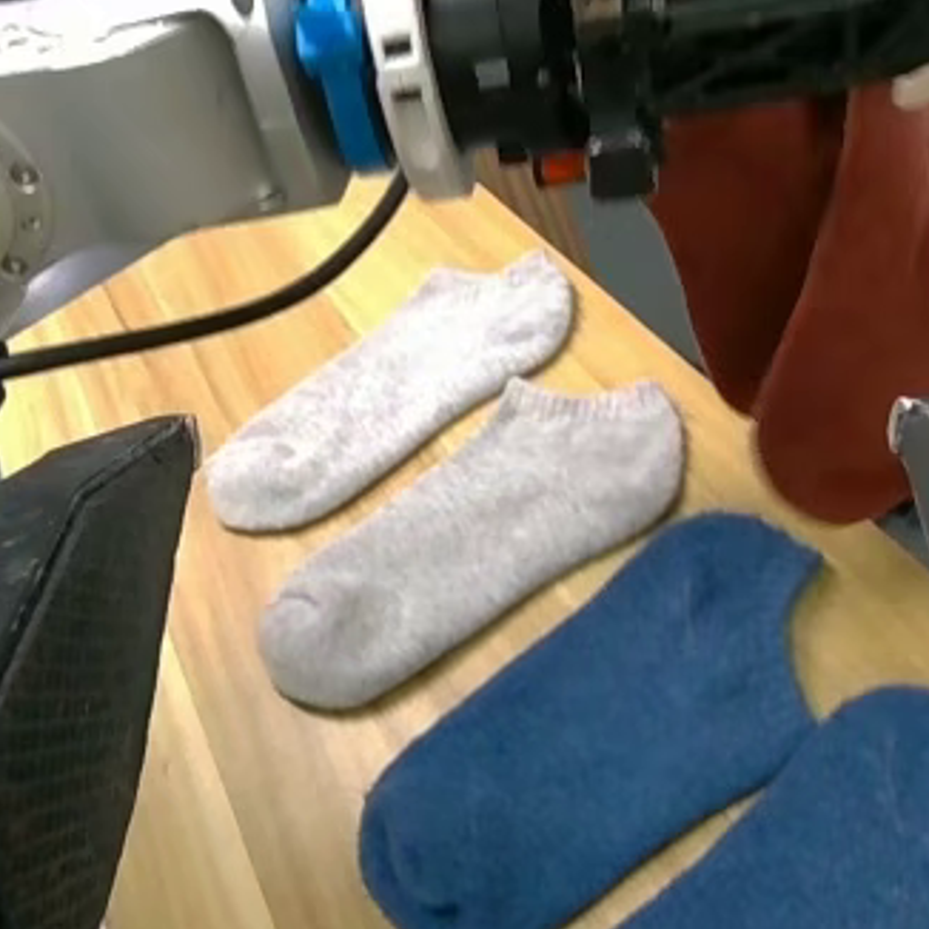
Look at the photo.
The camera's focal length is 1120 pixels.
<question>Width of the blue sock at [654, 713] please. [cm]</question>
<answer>7.7 cm</answer>
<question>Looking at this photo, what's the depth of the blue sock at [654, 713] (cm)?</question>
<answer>35.4 cm</answer>
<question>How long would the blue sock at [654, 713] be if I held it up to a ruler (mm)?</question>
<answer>172 mm</answer>
